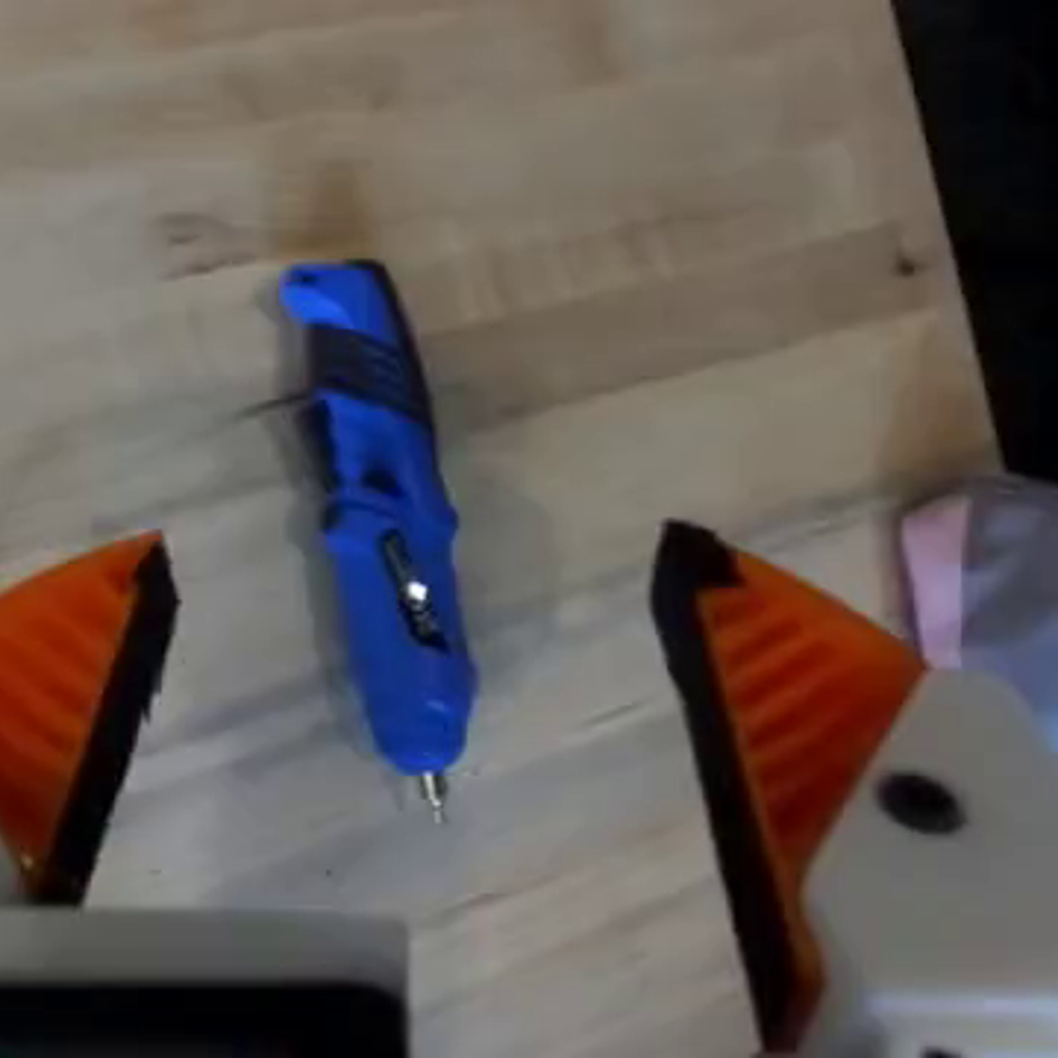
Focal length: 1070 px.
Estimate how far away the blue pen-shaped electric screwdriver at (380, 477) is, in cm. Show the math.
True size ≈ 22.3 cm
Edge pixels: (339, 263), (443, 797)
Apparent size = √((443 − 339)² + (797 − 263)²) = 544 px
Distance = focal length × true size / apparent size = 1070 × 22.3 / 544 = 43.9 cm
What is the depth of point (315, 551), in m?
0.45
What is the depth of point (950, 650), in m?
0.50
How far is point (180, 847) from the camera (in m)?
0.42
